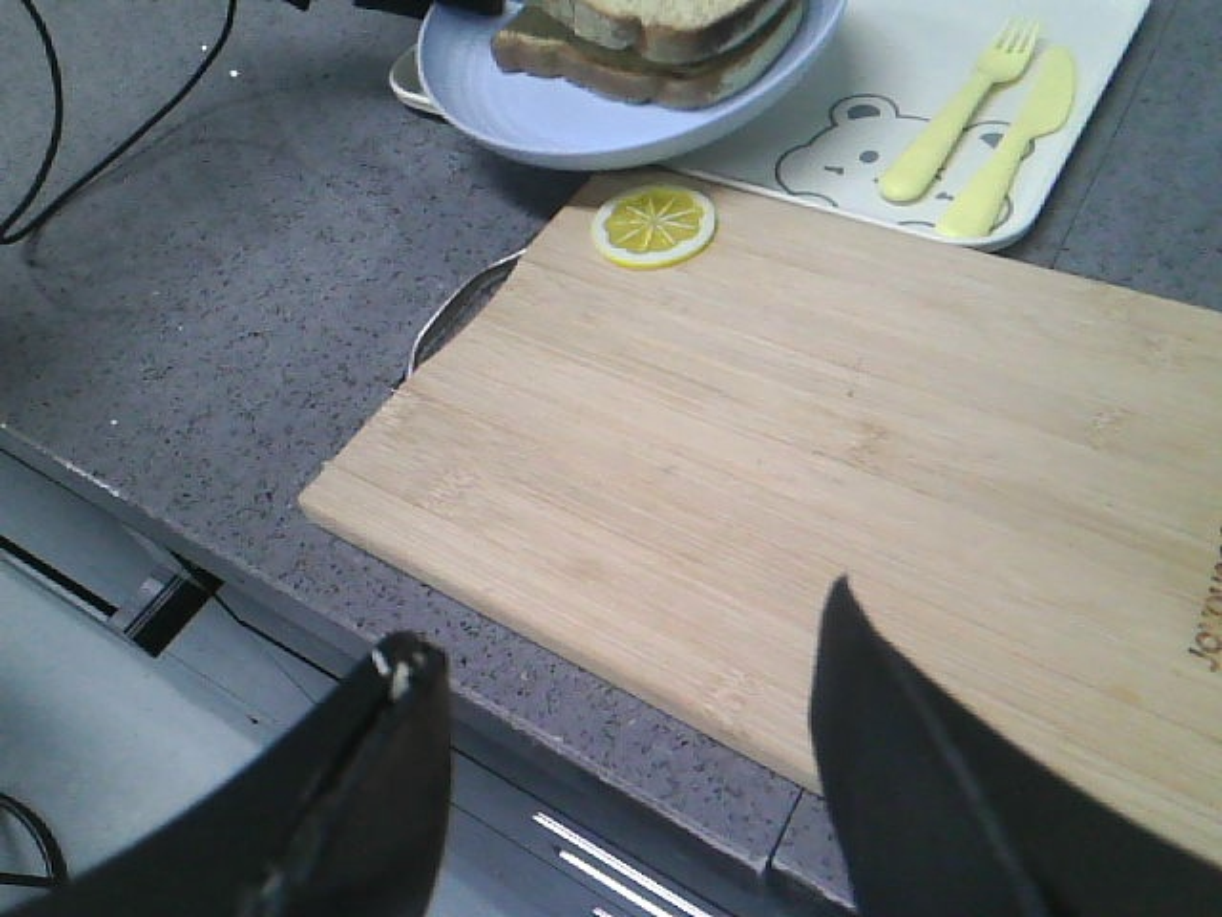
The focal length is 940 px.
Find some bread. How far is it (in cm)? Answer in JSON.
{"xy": [537, 46], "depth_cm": 49.5}
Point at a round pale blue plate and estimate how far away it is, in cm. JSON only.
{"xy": [541, 123], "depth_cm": 50.1}
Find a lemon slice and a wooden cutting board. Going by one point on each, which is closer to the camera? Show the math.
Lemon slice: pixel (655, 224), depth ~ 43.8 cm
Wooden cutting board: pixel (642, 467), depth ~ 35.7 cm
Depths: 35.7 < 43.8
Closer to the camera: wooden cutting board
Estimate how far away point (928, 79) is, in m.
0.51
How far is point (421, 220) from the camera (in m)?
0.50
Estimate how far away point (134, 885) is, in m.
0.07
